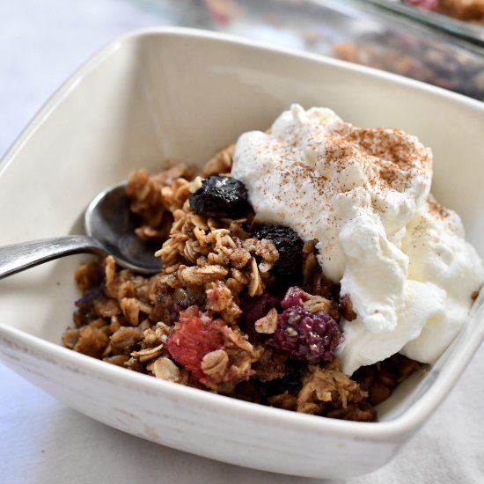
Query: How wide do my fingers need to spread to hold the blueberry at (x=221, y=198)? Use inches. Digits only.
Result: 0.6
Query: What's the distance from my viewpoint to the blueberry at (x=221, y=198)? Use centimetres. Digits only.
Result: 26.3
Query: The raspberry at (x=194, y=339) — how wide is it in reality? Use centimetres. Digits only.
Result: 1.3
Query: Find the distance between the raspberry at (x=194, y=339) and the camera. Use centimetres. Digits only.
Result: 24.3
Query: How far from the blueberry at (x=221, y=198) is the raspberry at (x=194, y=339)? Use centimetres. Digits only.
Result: 4.1
